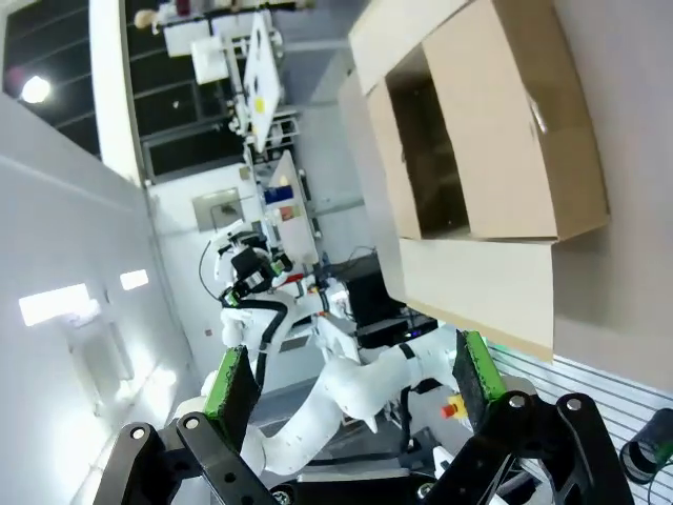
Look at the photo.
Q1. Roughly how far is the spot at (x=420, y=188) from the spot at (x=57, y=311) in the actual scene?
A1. Roughly 2.23 m.

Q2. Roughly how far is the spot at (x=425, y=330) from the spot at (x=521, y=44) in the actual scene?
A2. Roughly 2.21 m.

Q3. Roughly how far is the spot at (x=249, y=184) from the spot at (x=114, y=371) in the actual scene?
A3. Roughly 3.59 m.

